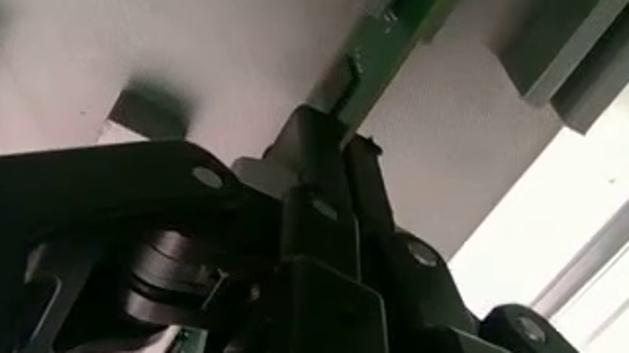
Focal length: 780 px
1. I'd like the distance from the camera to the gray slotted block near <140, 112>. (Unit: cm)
17.3 centimeters
